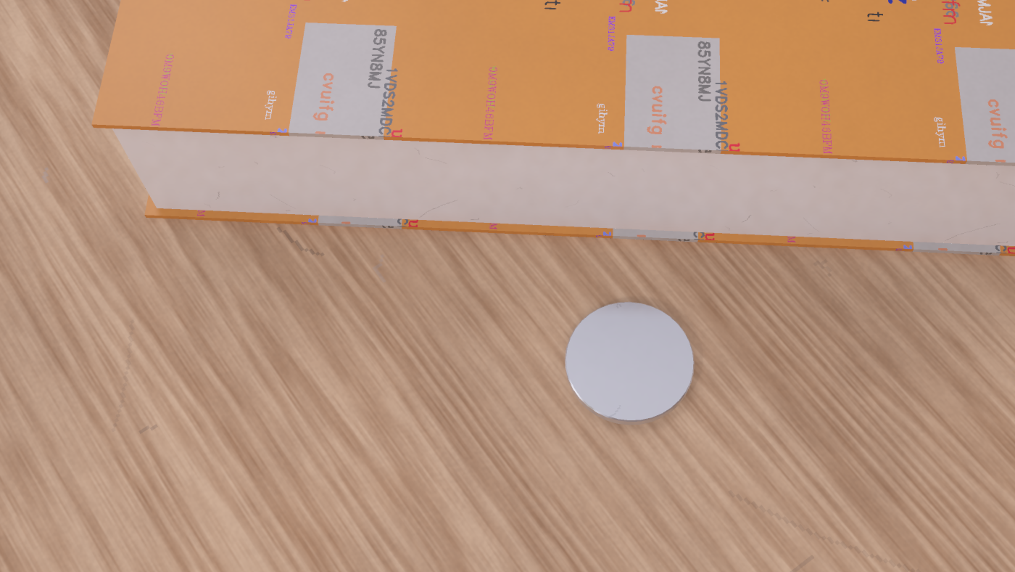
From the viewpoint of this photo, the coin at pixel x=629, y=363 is 214 mm away.
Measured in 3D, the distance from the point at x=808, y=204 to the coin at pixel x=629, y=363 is 41 mm.
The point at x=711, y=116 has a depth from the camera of 200 mm.
